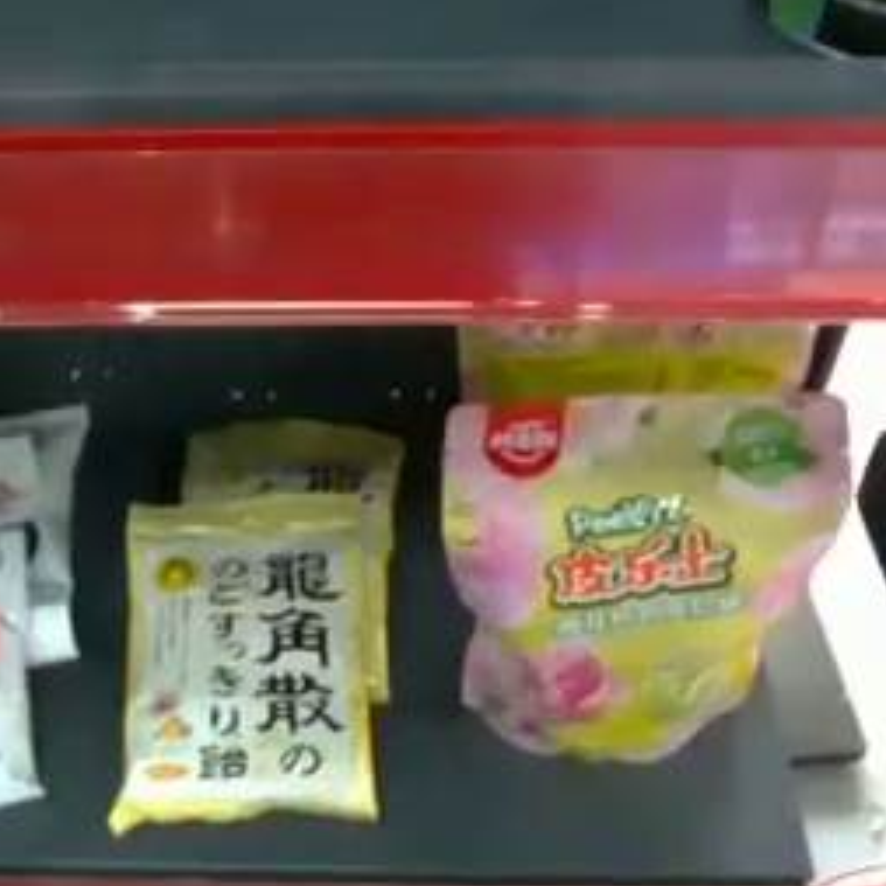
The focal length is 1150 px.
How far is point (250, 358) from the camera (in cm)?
68.8
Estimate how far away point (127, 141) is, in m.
0.227
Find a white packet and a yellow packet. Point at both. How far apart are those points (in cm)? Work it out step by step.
White packet: at (57, 425), depth ≈ 70.4 cm
Yellow packet: at (243, 705), depth ≈ 58.6 cm
Difference in the image plane ≈ 19.5 cm
Depth difference = 70.4 - 58.6 = 11.8 cm
Straight-line distance = √(difference in the image plane² + depth difference²) = √(19.5² + 11.8²) = 22.8 cm
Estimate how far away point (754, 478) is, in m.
0.481
